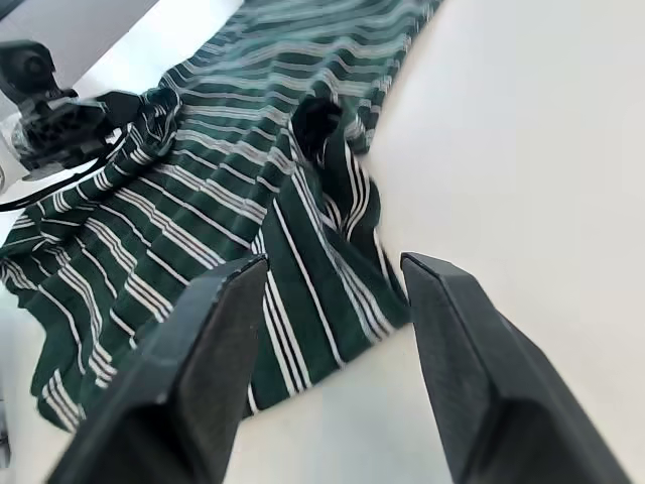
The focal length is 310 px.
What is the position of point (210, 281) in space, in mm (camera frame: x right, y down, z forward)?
(-28, 7, 73)

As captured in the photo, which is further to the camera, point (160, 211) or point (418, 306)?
point (160, 211)

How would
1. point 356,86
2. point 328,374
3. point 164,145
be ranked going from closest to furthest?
point 328,374 < point 356,86 < point 164,145

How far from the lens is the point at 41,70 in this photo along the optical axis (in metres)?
0.24

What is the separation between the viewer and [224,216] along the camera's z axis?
8.79 inches

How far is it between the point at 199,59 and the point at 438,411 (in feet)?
1.59

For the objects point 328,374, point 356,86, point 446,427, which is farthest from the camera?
point 356,86

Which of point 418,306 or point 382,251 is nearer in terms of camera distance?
point 418,306

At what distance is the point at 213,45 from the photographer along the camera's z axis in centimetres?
41.1

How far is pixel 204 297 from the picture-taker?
67mm

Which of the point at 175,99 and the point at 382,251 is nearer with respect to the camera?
the point at 382,251

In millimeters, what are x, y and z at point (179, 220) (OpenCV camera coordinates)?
(-114, -27, 238)

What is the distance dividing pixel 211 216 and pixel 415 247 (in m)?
0.15

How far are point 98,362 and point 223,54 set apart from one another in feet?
1.20

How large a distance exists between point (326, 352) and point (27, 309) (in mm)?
307

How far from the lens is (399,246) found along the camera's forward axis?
0.16 meters

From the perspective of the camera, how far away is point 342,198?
17.7 centimetres

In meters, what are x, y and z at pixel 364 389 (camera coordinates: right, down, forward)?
(0.017, 0.060, 0.135)

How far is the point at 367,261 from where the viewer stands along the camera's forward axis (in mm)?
157

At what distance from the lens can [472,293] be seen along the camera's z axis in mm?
68

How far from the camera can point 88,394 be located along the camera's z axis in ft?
0.65

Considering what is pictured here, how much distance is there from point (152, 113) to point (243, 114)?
12.5cm

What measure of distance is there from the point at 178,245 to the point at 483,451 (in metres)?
0.22
